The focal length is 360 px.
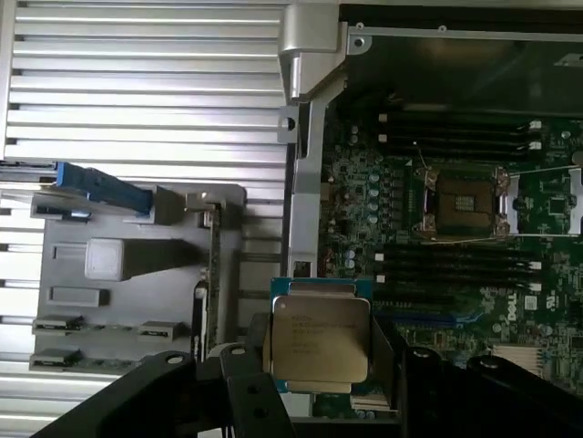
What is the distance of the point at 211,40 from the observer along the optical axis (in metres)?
0.397

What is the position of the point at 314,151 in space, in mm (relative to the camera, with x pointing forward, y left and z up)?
(232, -15, 47)

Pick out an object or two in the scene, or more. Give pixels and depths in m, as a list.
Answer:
- cpu (320, 338): 0.139 m

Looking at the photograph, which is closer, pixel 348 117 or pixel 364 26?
pixel 364 26

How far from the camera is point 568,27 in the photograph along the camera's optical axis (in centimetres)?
21.4

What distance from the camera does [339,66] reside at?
224 mm

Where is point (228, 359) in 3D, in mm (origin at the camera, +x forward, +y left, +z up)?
(101, 18, -38)

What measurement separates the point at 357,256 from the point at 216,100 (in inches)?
8.93

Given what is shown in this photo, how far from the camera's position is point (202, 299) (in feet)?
0.993

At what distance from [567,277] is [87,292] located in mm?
488

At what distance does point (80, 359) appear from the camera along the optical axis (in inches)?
14.77

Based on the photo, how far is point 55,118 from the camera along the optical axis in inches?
15.89

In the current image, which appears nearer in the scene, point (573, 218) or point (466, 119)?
point (573, 218)

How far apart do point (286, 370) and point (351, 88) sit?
0.847ft

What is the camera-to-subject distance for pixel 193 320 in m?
0.304

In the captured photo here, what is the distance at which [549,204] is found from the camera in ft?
1.171

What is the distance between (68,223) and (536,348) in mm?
498

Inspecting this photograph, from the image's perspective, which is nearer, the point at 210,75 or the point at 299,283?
the point at 299,283
